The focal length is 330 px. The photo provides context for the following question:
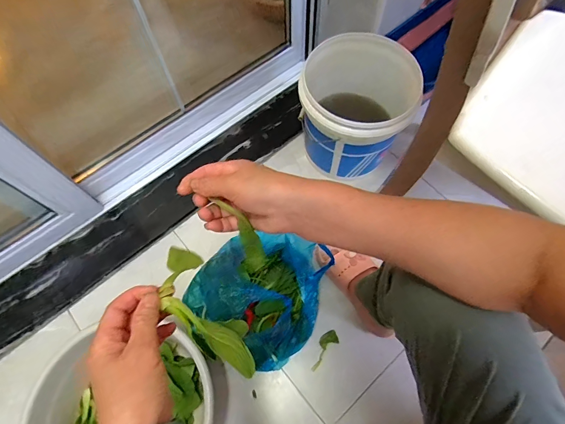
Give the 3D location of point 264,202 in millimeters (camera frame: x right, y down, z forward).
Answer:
(-16, -9, 301)

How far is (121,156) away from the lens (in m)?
0.83

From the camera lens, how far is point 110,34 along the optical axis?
3.700 feet

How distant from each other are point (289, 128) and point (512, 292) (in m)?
0.72

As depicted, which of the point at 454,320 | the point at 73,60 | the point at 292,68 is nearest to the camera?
the point at 454,320

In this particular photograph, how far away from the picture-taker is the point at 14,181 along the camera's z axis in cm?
61.9

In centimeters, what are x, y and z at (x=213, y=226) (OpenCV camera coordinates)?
(-7.2, 1.5, 34.3)

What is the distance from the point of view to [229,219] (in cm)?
36.1

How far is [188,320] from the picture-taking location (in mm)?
311

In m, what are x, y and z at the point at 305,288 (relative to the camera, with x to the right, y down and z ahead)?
(0.047, 0.158, 0.683)

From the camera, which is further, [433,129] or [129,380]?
[433,129]

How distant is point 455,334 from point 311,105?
1.620 feet

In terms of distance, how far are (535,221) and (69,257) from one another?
34.93 inches

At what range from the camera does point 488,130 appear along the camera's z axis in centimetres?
110.8

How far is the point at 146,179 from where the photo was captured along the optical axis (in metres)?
0.87

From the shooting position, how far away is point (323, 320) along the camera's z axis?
742 millimetres

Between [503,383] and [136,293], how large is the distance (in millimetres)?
360

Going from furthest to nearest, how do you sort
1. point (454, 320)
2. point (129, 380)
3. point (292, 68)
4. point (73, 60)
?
point (73, 60) → point (292, 68) → point (454, 320) → point (129, 380)

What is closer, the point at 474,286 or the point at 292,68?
the point at 474,286

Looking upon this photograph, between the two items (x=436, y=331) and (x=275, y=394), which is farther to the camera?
(x=275, y=394)

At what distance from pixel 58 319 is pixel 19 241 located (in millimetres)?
208

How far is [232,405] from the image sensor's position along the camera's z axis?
2.222 feet

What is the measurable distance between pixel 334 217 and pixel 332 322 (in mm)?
510
